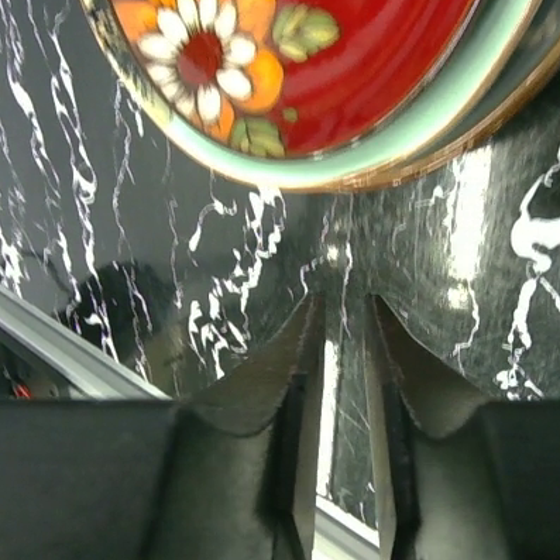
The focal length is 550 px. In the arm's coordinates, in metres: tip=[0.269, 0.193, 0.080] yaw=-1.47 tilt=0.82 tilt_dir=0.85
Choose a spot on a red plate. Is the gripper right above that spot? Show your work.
Red plate: at (285, 14)
Spot straight below the gripper: (458, 239)
Offset right in the picture ≈ -0.042 m
Offset up in the picture ≈ 0.077 m
Picture right, in the arm's axes = (cos(yaw), sin(yaw)) = (cos(-1.47), sin(-1.47)) = (0.101, -0.995)
Picture up, in the arm's axes = (-sin(yaw), cos(yaw)) = (0.995, 0.101)
Move = offset right × picture right + offset up × picture up = -0.042 × (0.101, -0.995) + 0.077 × (0.995, 0.101) = (0.072, 0.050) m
New position = tip + move = (0.269, 0.193) + (0.072, 0.050) = (0.341, 0.243) m
Distance to move = √(0.072² + 0.050²) = 0.088 m
Lined up (within 0.02 m)? 0.088 ≥ 0.02, so no
